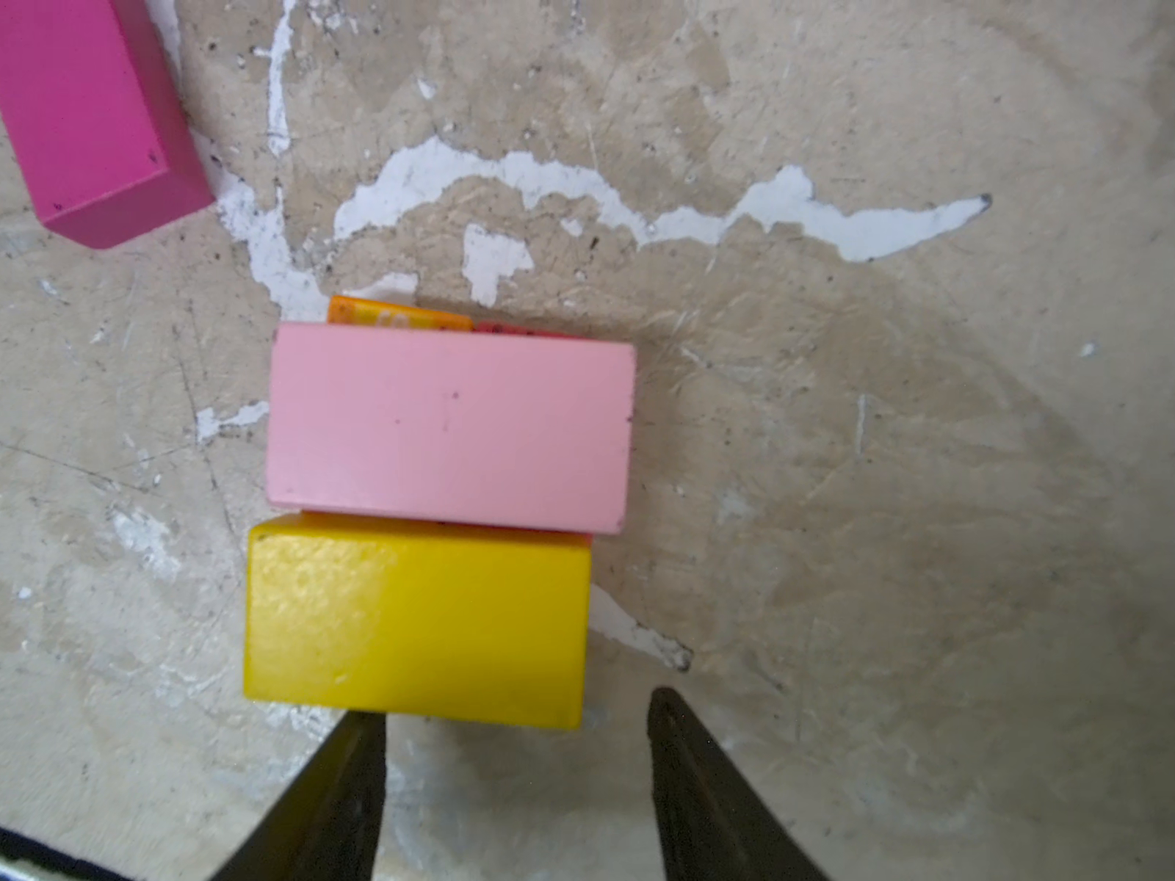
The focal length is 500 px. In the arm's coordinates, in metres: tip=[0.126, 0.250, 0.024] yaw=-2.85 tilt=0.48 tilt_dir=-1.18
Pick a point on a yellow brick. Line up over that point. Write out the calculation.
Yellow brick: pixel (400, 616)
Where the gripper would land: (512, 678)
Offset right in the image ~ -0.017 m
Offset up in the image ~ 0.022 m
Image right, in the arm's axes = (cos(yaw), sin(yaw)) = (cos(-2.85), sin(-2.85)) = (-0.958, -0.287)
Image up, in the arm's axes = (-sin(yaw), cos(yaw)) = (0.287, -0.958)
Move = offset right * image right + offset up * image up = -0.017 * (-0.958, -0.287) + 0.022 * (0.287, -0.958) = (0.023, -0.016) m
Goal = tip + move = (0.126, 0.250) + (0.023, -0.016) = (0.149, 0.234) m
Length of the move = sqrt(0.023**2 + (-0.016)**2) = 0.028 m
Already lined up (within 0.02 m)? 0.028 >= 0.02, so no
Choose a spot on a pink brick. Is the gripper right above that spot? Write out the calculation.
Pink brick: pixel (420, 423)
Where the gripper would land: (512, 678)
Offset right in the image ~ -0.014 m
Offset up in the image ~ 0.052 m
Image right, in the arm's axes = (cos(yaw), sin(yaw)) = (cos(-2.85), sin(-2.85)) = (-0.958, -0.287)
Image up, in the arm's axes = (-sin(yaw), cos(yaw)) = (0.287, -0.958)
Move = offset right * image right + offset up * image up = -0.014 * (-0.958, -0.287) + 0.052 * (0.287, -0.958) = (0.028, -0.046) m
Goal = tip + move = (0.126, 0.250) + (0.028, -0.046) = (0.154, 0.204) m
Length of the move = sqrt(0.028**2 + (-0.046)**2) = 0.054 m
Lined up (within 0.02 m)? 0.054 >= 0.02, so no
